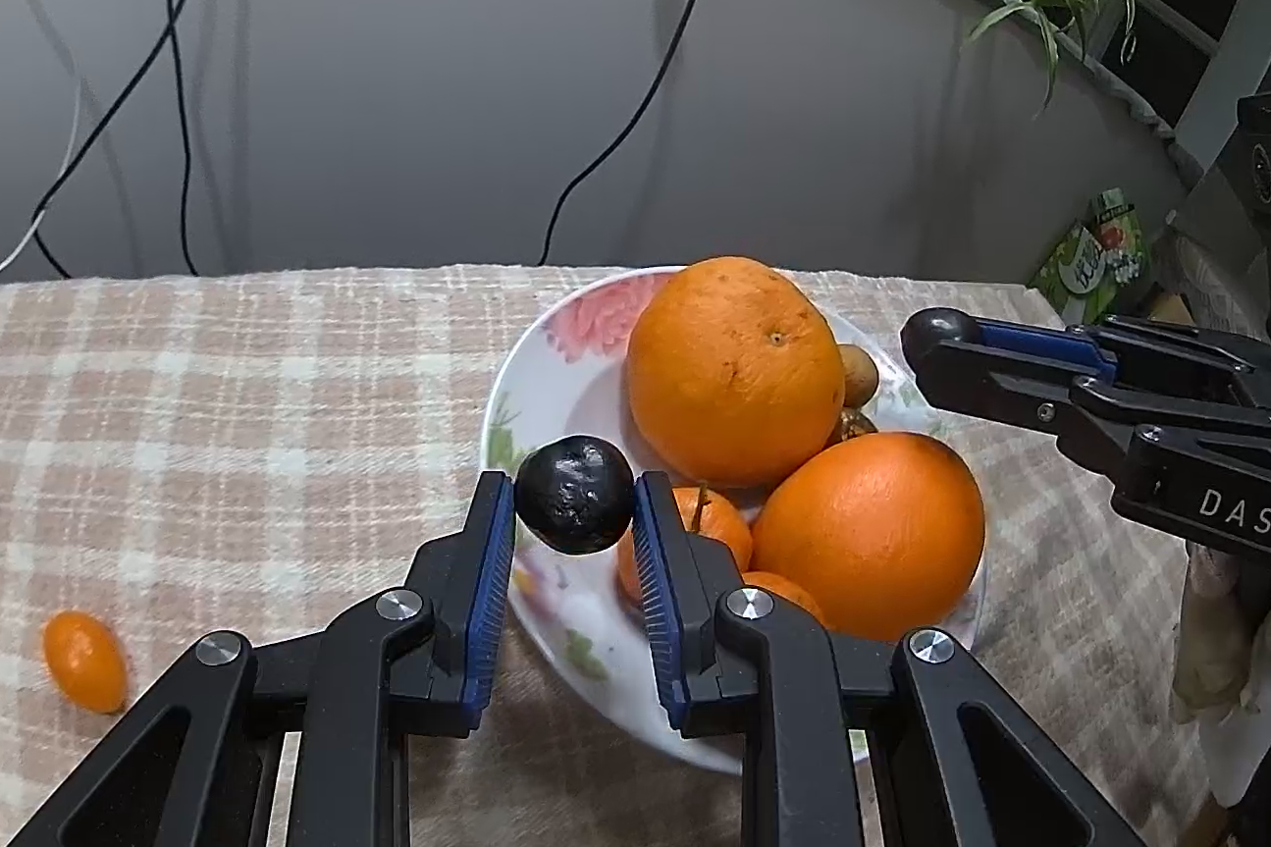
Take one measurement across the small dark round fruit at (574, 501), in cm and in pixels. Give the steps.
True size ≈ 2.4 cm
Opposite edges: (574, 435), (574, 555)
Size in the image = 555 - 435 = 120 px
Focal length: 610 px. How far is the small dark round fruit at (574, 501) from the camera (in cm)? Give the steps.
Depth = focal length × true size / size in the image = 610 × 2.4 / 120 = 12.2 cm
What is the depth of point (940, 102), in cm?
41.9
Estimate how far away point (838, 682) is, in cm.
6.1
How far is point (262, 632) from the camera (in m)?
0.136
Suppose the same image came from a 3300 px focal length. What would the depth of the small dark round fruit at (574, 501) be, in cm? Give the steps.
Depth = focal length × true size / size in the image = 3300 × 2.4 / 120 = 66.0 cm
